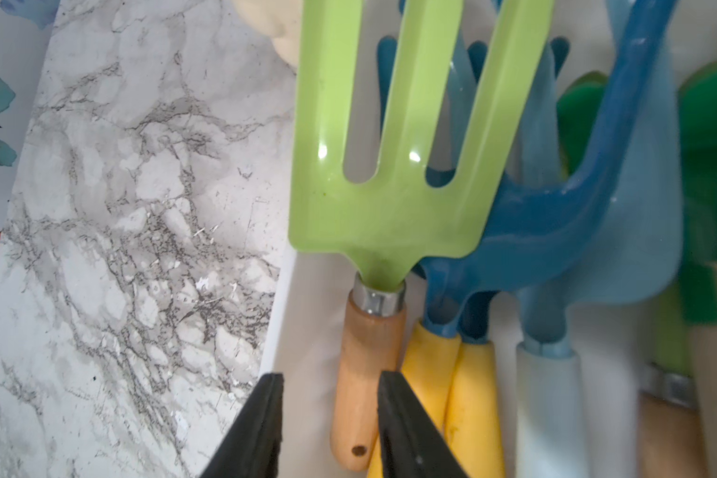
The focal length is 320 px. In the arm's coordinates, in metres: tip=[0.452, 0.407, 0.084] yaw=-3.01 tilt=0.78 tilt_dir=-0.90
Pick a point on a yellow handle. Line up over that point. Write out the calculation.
Yellow handle: at (472, 411)
Spot straight below the gripper: (388, 348)
Gap right in the image ≈ 0.038 m
Gap up in the image ≈ -0.010 m
Image right, in the arm's axes = (cos(yaw), sin(yaw)) = (cos(-3.01), sin(-3.01)) = (-0.991, -0.131)
Image up, in the arm's axes = (-sin(yaw), cos(yaw)) = (0.131, -0.991)
Move = gap right × image right + gap up × image up = 0.038 × (-0.991, -0.131) + (-0.010) × (0.131, -0.991) = (-0.039, 0.005) m
Target = tip + move = (0.452, 0.407) + (-0.039, 0.005) = (0.413, 0.412) m
Distance to move = √((-0.039)² + 0.005²) = 0.039 m
Lined up before moving (within 0.02 m)? 0.039 ≥ 0.02, so no
